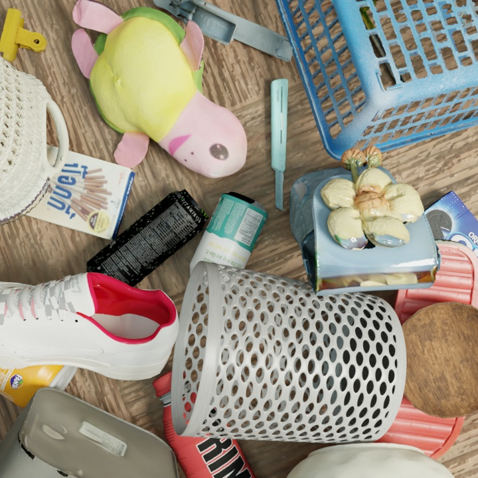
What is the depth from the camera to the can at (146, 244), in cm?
64.9
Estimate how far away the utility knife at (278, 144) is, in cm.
67.3
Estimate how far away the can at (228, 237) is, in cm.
64.5
